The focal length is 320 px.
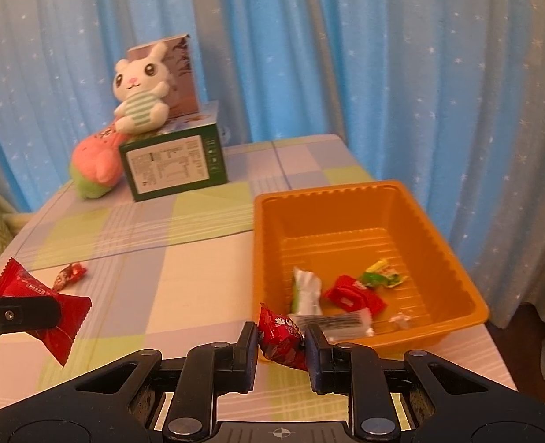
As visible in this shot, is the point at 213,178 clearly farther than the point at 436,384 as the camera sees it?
Yes

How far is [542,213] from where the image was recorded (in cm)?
80.9

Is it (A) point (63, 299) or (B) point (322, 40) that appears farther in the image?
(B) point (322, 40)

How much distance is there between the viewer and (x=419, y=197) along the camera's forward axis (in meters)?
0.937

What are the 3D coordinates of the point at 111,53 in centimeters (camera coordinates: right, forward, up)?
(-51.7, 87.9, 55.4)

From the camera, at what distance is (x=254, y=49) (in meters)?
0.826

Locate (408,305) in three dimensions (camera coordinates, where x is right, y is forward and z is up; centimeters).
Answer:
(16.0, 35.5, -9.6)

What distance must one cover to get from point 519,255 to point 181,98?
117.8 centimetres

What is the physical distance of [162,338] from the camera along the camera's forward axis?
0.360 m

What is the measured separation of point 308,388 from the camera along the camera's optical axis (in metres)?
0.288

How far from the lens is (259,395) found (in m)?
0.287

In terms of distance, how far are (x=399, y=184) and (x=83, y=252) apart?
54.9 centimetres

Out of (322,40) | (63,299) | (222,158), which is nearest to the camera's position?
(63,299)

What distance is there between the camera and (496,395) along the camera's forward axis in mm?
53

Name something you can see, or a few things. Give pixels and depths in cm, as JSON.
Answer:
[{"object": "small red candy", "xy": [282, 337], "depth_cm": 13.0}]

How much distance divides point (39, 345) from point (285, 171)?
558 mm

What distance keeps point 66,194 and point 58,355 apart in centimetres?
78.7

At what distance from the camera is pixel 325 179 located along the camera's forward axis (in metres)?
0.638
